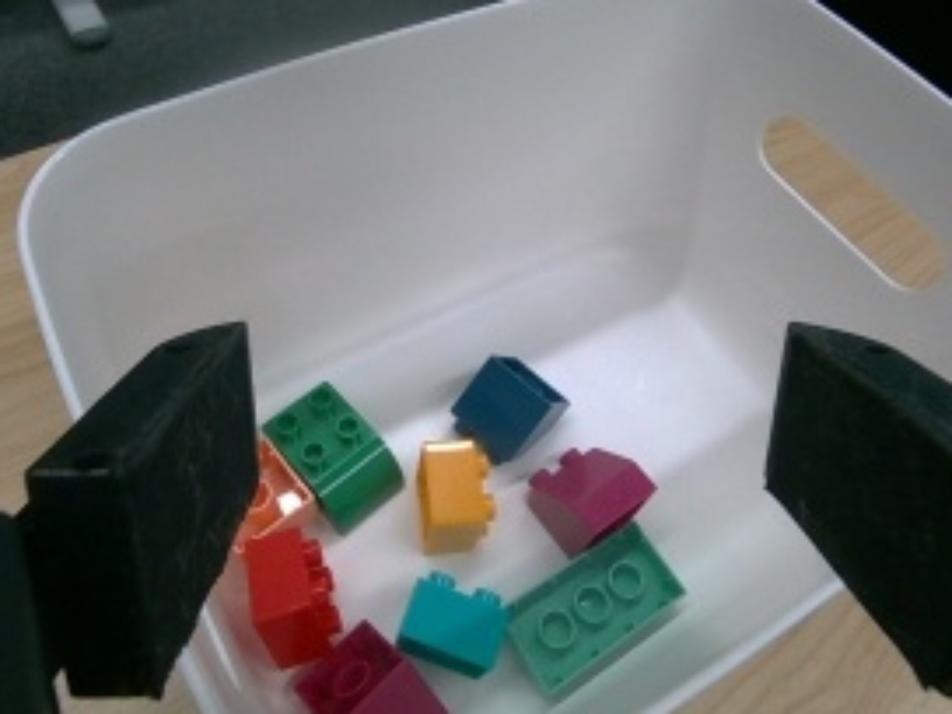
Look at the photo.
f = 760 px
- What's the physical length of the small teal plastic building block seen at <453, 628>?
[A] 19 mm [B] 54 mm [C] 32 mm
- [C]
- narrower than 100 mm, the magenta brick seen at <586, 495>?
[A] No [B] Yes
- [B]
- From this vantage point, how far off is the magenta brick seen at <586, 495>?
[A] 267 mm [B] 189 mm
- [A]
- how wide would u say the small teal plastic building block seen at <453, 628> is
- 21 mm.
